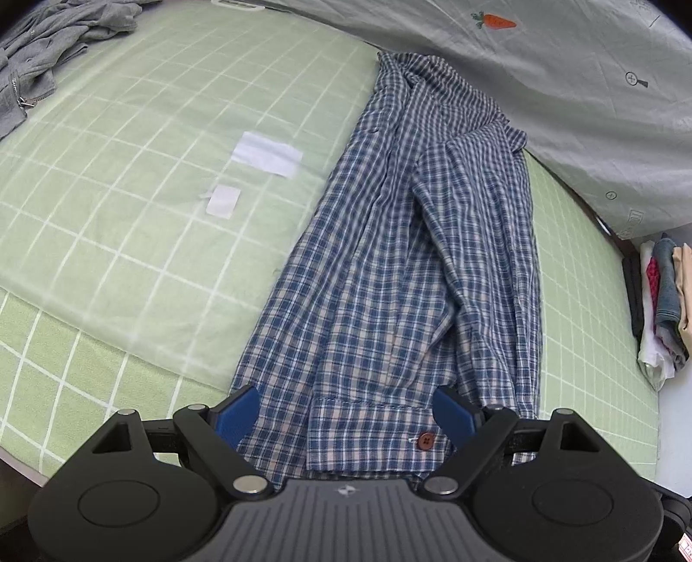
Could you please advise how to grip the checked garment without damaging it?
Gently, avoiding pulling the button

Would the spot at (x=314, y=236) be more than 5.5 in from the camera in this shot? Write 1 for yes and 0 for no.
1

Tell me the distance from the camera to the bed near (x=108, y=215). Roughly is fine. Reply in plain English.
The estimated depth of the bed near (x=108, y=215) from the camera is 7 in.

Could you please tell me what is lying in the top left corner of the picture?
It is a crumpled grey piece of clothing with a zip.

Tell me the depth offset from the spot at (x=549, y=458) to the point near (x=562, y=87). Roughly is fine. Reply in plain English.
The point near (x=562, y=87) is more remote from the camera than the spot at (x=549, y=458) by 12 in.

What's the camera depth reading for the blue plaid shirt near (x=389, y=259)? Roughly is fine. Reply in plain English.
The camera is separated from the blue plaid shirt near (x=389, y=259) by 9 in.

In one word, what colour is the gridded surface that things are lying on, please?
Green

